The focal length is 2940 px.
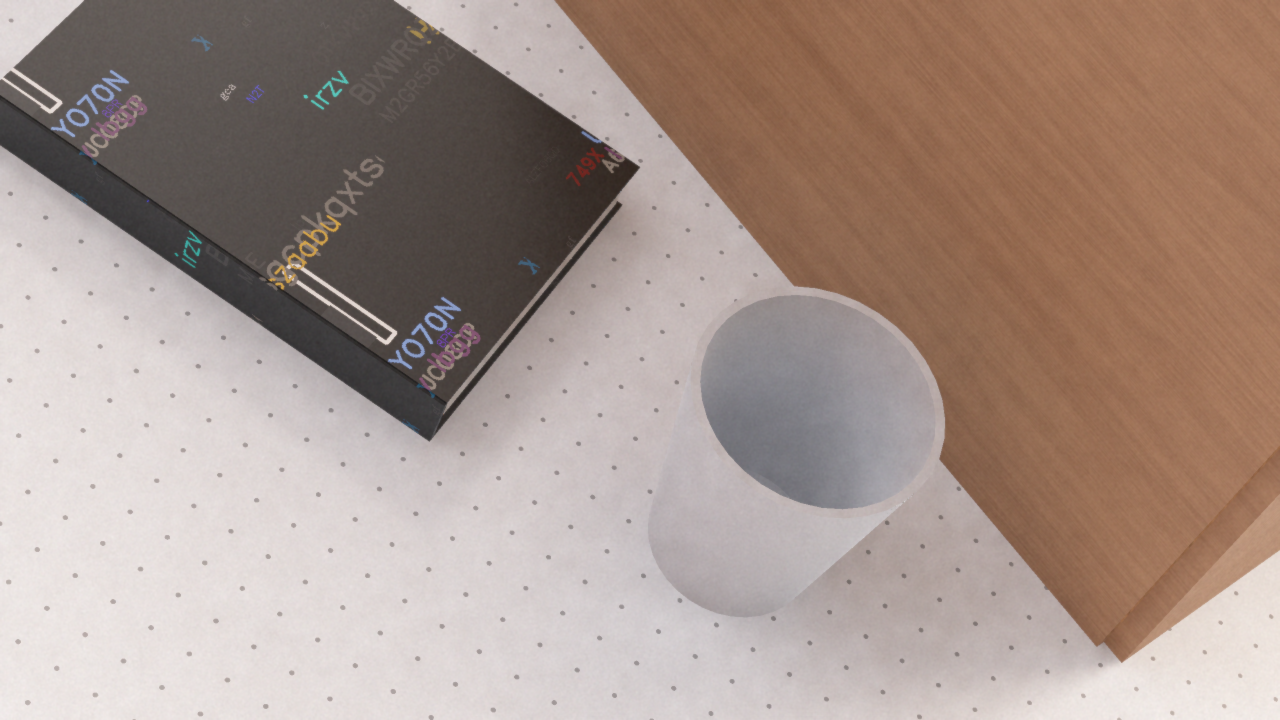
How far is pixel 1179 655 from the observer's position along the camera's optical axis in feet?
3.164

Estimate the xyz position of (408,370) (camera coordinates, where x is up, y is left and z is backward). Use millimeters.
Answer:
(-3, 72, -913)

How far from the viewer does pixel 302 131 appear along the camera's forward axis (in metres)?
0.949

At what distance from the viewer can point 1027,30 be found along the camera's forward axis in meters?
0.854

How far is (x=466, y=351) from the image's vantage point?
92.2cm

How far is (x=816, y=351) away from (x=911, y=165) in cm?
6.8

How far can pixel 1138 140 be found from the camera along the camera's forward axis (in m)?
0.838

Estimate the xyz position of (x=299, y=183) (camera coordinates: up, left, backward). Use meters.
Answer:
(0.056, 0.109, -0.939)

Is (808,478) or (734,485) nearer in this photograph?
(734,485)

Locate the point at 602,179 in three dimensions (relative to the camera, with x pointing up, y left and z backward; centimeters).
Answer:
(6.0, 1.2, -97.2)

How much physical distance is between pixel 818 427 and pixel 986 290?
6.8 cm

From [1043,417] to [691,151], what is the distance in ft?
0.544

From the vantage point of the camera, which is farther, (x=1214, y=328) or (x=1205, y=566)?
(x=1205, y=566)

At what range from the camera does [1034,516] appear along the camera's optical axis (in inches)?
37.50

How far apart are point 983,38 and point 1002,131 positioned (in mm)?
30

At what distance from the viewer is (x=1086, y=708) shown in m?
0.944

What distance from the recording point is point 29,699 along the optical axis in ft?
2.783

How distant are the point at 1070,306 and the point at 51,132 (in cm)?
32.2

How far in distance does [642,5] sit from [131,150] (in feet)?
0.603

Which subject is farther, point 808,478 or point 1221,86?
point 808,478

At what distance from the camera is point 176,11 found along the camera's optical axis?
0.961 meters
